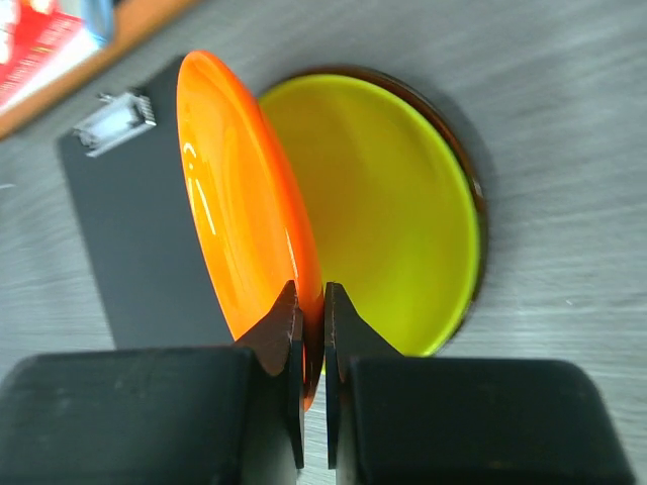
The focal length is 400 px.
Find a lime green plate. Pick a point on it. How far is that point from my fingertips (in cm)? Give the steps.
Where the fingertips would meet: pixel (317, 289), depth ≈ 14.9 cm
Lime green plate: pixel (394, 212), depth ≈ 17.4 cm
Ahead = object depth - fingertip depth = 17.4 - 14.9 = 2.5 cm
Right of the fingertips ≈ 3.3 cm
Down from the fingertips ≈ -3.1 cm
Total distance = √(ahead² + right² + down²) = √(2.5² + 3.3² + (-3.1)²) = 5.2 cm
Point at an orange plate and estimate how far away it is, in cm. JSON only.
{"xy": [233, 202], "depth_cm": 20.6}
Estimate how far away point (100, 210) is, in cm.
35.2
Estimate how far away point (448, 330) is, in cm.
17.0
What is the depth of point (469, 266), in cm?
16.2
